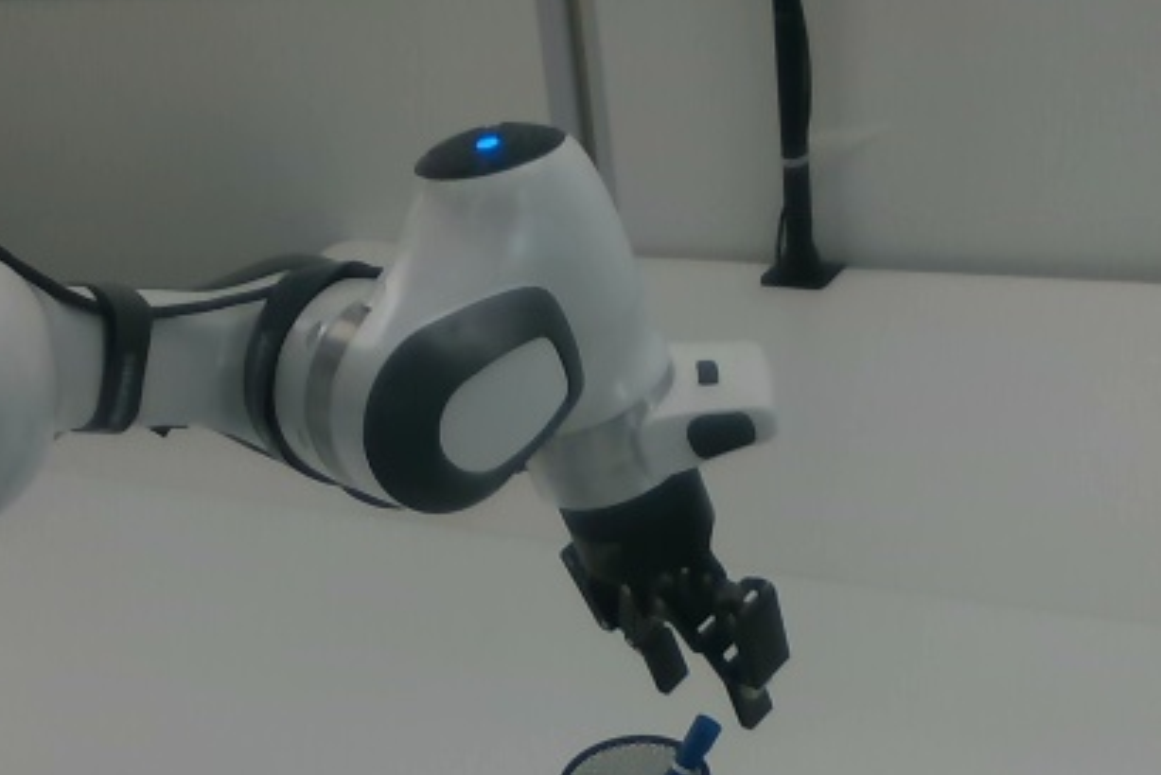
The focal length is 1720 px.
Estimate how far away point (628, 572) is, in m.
0.873
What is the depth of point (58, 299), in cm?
71.9
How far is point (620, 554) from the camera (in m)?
0.867
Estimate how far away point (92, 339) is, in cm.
74.0
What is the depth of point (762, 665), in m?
0.895
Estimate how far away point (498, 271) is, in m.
0.746
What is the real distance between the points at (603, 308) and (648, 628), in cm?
24.4
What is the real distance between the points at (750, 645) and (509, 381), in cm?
21.6
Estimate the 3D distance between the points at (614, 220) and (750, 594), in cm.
20.4
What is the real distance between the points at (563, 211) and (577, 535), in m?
0.182
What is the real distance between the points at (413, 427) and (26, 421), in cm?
17.3
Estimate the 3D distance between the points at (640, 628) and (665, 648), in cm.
3.4
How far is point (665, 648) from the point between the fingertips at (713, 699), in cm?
4.0
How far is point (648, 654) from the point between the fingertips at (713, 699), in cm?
4.5
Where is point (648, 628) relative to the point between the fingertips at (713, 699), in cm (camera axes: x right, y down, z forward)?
-3.7, -4.0, -0.4
